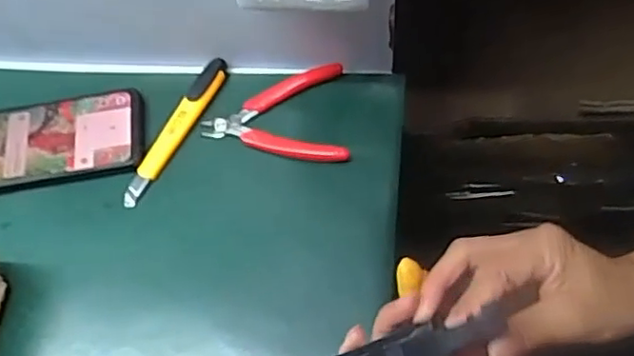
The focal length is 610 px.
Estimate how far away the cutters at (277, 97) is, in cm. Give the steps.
Edge pixels: (201, 134), (342, 66)
Actual span across the line of sight ≈ 12.9 cm
Apparent span = √((342 - 201)² + (134 - 66)²) = 157 px
Depth = focal length × actual span / apparent span = 610 × 12.9 / 157 = 50.1 cm
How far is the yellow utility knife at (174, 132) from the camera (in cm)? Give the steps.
Edge pixels: (224, 60), (123, 204)
Actual span across the line of sight ≈ 14.5 cm
Apparent span = √((224 - 123)² + (204 - 60)²) = 176 px
Depth = focal length × actual span / apparent span = 610 × 14.5 / 176 = 50.3 cm
